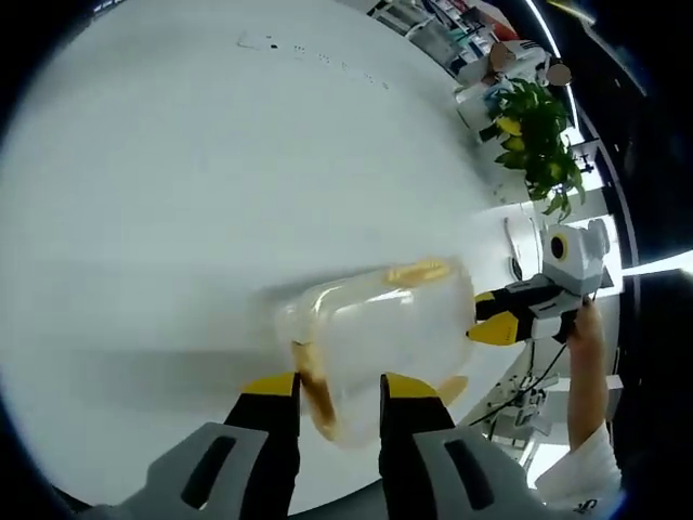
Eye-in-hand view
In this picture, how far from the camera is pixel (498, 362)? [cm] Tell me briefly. The estimated depth of pixel (498, 362) from the camera is 38.9 centimetres.
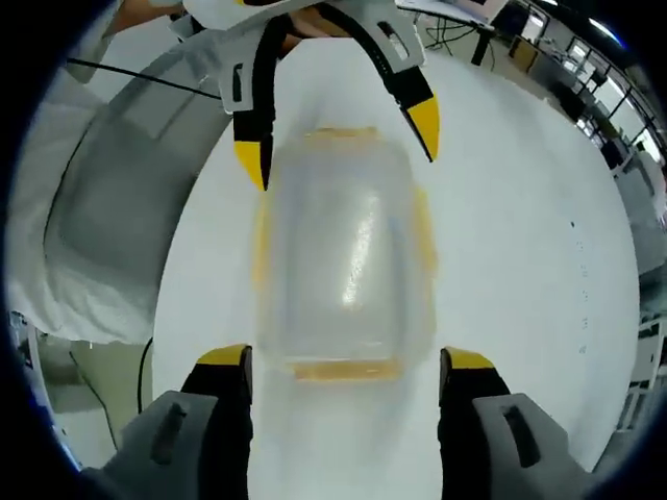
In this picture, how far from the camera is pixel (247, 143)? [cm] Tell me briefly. The estimated depth of pixel (247, 143) from the camera is 12.9 centimetres.
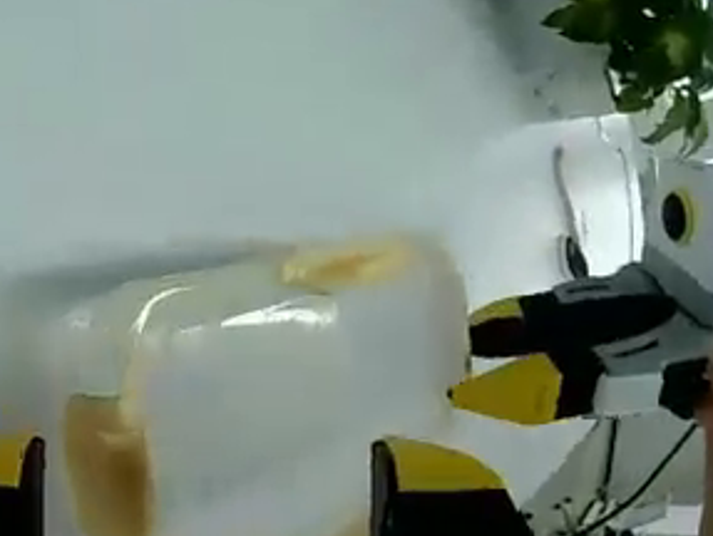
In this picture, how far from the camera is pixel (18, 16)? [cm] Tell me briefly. The estimated depth of pixel (18, 16) from the camera is 15.3 centimetres.
